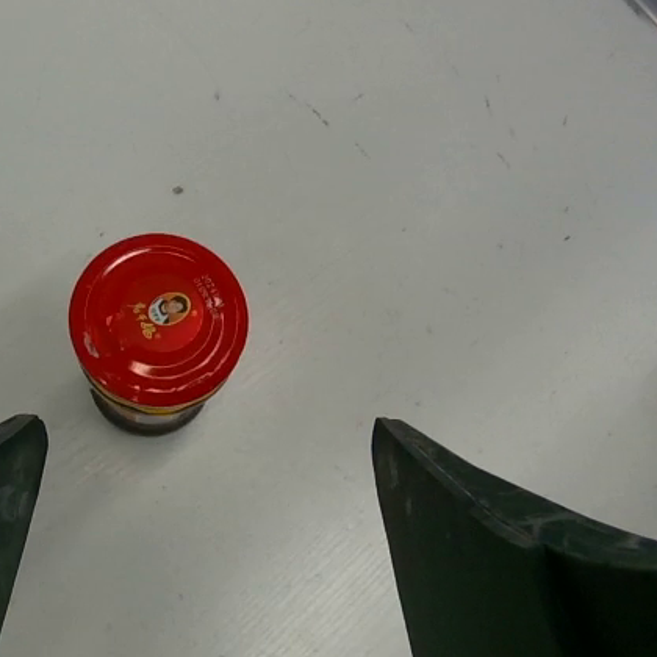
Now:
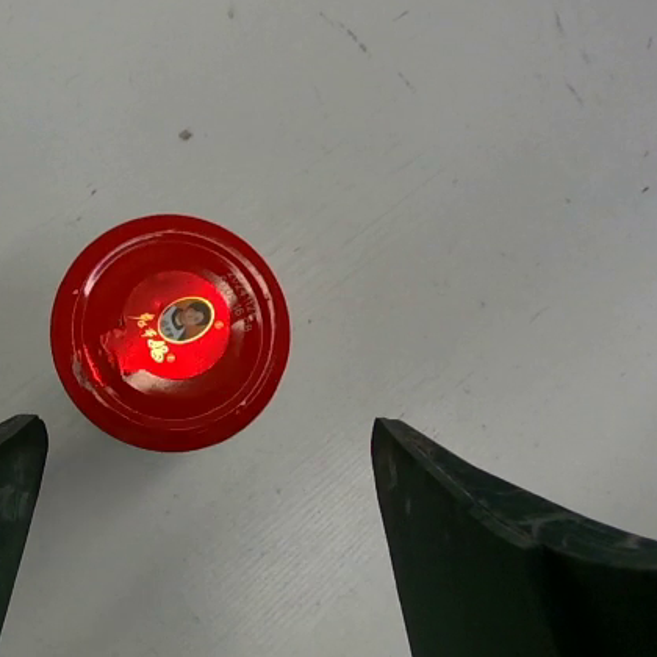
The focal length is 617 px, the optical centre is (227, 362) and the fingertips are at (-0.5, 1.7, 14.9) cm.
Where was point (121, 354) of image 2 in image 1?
[120, 331]
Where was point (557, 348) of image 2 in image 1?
[496, 368]
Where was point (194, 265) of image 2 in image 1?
[177, 270]
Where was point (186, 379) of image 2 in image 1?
[169, 352]
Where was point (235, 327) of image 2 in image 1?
[206, 317]
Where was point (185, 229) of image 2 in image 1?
[170, 244]
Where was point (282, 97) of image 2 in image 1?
[259, 161]
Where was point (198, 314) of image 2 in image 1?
[178, 304]
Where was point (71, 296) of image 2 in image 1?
[85, 289]
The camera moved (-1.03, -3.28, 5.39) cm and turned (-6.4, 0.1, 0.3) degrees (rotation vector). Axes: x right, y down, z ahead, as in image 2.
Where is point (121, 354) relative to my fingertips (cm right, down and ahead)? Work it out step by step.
Same point in image 1: (120, 331)
Lens distortion: small
Without the rotation = (120, 331) rotated by (6.4, -0.1, -0.3) degrees = (117, 262)
Disparity in y = 262 - 354 = -92 px
Pixels from centre = 262 - 362 = -100 px
Depth = (focal length * move down - pixels from centre * move ahead) / disparity = (617 * (-3.28) - (-100) * 5.39) / (-92) = (-2023.76 - (-539)) / (-92) = -1484.76 / (-92) = 16.1 cm
Right of the camera = (x - centre x) * depth / focal length = (121 - 227) * 16.1 / 617 = -2.8 cm
Down from the camera = (y - centre y) * depth / focal length = (354 - 362) * 16.1 / 617 = -0.2 cm
From the fingertips = (right, down, depth) - fingertips = (-2.8, -0.2, 16.1) - (-0.5, 1.7, 14.9) = (-2.3, -1.9, 1.2) cm
Is that point where the fingertips would close? no
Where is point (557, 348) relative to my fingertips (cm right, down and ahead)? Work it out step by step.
Same point in image 1: (496, 368)
Lens distortion: small
Without the rotation = (496, 368) rotated by (6.4, -0.1, -0.3) degrees = (496, 297)
Disparity in x = 496 - 557 = -61 px
Pixels from centre = 496 - 227 = 269 px
Depth = (focal length * move right - pixels from centre * move ahead) / disparity = (617 * (-1.03) - 269 * 5.39) / (-61) = (-635.51 - 1449.91) / (-61) = -2085.42 / (-61) = 34.2 cm
Right of the camera ≈ 18.5 cm
Down from the camera ≈ -0.8 cm
From the fingertips = (right, down, depth) - fingertips = (18.5, -0.8, 34.2) - (-0.5, 1.7, 14.9) = (19.0, -2.5, 19.3) cm
Is that point where the fingertips would close? no
